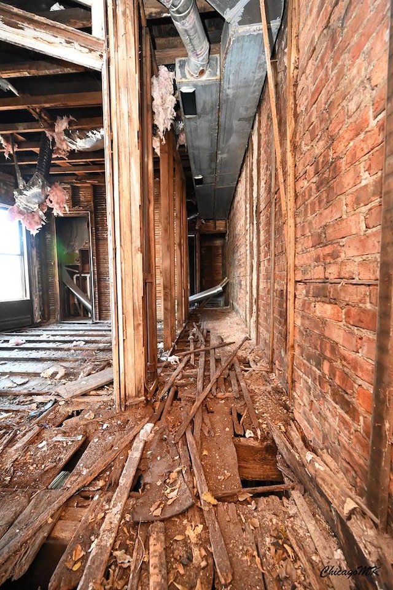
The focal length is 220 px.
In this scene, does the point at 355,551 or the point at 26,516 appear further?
the point at 26,516

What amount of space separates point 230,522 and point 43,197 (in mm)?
5348

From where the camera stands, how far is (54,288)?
6.07 m

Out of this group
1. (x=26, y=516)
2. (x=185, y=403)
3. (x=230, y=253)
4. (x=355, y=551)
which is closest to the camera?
(x=355, y=551)

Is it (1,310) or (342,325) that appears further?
(1,310)

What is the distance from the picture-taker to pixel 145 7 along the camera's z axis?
1.96 m

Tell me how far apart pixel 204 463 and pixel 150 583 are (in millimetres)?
551

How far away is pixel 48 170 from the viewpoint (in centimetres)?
407

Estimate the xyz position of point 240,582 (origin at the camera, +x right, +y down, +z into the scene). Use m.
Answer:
(0.16, 1.04, 0.78)

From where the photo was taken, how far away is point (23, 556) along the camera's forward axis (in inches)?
34.4

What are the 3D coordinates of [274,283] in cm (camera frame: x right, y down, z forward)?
(77, -12, 214)

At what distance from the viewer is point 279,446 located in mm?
1362

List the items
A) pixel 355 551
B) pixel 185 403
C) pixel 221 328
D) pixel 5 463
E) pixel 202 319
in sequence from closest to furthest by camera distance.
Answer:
pixel 355 551, pixel 5 463, pixel 185 403, pixel 221 328, pixel 202 319

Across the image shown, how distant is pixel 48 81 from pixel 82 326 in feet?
14.5

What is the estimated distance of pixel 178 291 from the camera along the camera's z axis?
4645mm

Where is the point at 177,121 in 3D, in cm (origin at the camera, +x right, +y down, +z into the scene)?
(-29, -265, 330)

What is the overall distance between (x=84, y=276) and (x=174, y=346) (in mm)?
4669

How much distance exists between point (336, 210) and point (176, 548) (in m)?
1.65

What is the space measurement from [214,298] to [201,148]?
19.3 ft

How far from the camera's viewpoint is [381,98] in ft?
2.55

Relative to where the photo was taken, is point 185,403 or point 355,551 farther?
point 185,403

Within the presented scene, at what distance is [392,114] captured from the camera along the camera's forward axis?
28.4 inches

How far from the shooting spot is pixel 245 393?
6.33ft
